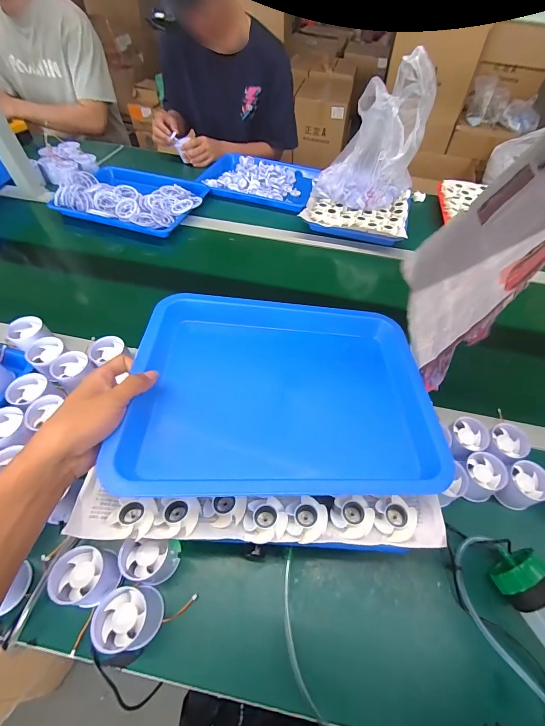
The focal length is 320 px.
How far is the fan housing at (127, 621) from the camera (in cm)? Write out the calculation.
Edge pixels: (90, 620), (163, 620)
Physical span: about 7.6 cm
Apparent span = 163 - 90 = 73 px
Distance from the camera = focal length * physical span / apparent span = 320 * 7.6 / 73 = 33.3 cm
